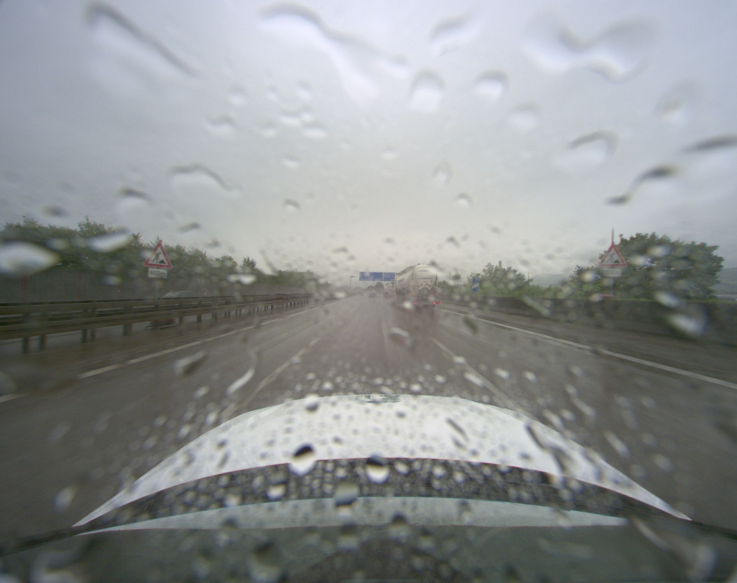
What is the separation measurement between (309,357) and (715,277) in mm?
25829

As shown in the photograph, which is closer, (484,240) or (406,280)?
(406,280)

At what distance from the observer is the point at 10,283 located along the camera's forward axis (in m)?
21.3

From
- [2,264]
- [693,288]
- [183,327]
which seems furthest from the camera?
[2,264]

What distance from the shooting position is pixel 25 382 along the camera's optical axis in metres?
4.98

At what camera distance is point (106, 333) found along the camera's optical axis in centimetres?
990

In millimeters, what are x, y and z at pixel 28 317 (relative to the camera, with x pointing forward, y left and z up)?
(7682, 9623, -754)

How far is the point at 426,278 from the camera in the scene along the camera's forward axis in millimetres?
21082

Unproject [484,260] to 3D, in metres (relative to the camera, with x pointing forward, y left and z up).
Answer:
(28.00, -11.28, 3.00)

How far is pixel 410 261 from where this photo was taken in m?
21.3

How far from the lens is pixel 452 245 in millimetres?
28701

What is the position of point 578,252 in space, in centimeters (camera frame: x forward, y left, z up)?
(1247, -924, 166)

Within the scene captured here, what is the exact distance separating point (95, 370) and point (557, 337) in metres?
12.0

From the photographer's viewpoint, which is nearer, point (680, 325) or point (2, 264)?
point (680, 325)

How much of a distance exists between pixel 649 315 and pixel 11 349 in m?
19.3

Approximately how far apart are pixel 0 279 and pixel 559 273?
37.5 metres

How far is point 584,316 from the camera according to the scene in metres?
12.5

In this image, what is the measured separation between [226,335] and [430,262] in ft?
50.2

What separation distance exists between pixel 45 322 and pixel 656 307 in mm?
19136

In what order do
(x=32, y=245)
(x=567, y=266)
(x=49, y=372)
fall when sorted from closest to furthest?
1. (x=49, y=372)
2. (x=567, y=266)
3. (x=32, y=245)

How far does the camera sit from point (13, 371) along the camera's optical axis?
5403 mm

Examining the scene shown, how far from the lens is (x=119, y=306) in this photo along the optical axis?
10.4 m

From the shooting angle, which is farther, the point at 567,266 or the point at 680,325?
the point at 567,266
